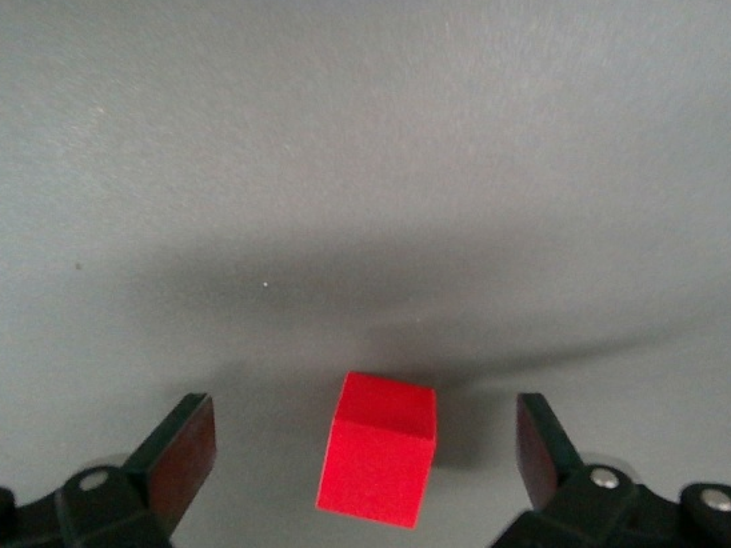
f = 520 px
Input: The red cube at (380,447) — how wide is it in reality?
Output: 0.032 m.
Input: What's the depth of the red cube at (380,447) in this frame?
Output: 0.160 m.
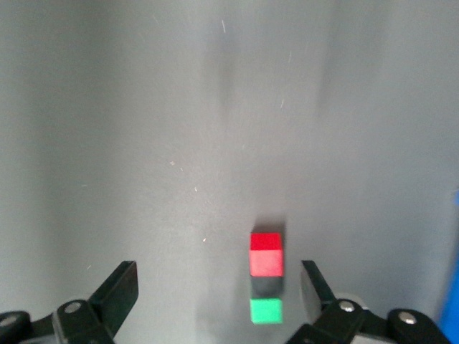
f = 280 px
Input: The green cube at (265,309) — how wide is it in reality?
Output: 0.035 m.
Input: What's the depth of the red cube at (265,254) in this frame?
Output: 0.292 m.
